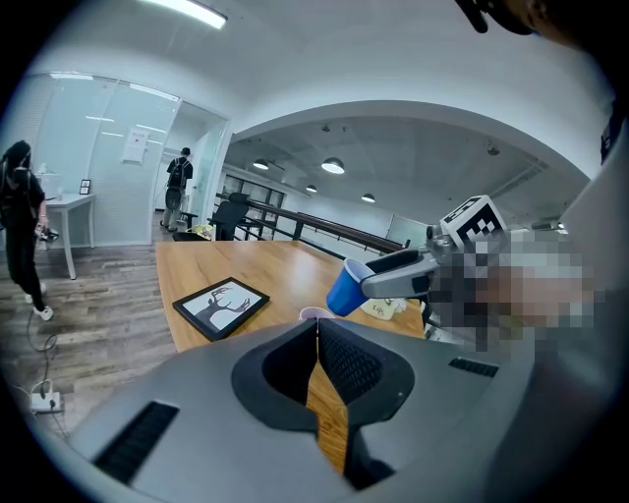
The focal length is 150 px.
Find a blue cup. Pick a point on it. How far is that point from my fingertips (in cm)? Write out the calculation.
Where the fingertips would meet: at (325, 316), depth: about 11.0 cm
Blue cup: at (346, 296), depth: about 19.7 cm
Ahead = object depth - fingertip depth = 19.7 - 11.0 = 8.7 cm
Right of the fingertips: about 3.5 cm
Down from the fingertips: about 1.2 cm
Total distance = sqrt(ahead^2 + right^2 + down^2) = sqrt(8.7^2 + 3.5^2 + 1.2^2) = 9.5 cm
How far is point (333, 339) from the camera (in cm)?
8.7
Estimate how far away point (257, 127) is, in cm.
189.3
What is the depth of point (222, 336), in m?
0.24
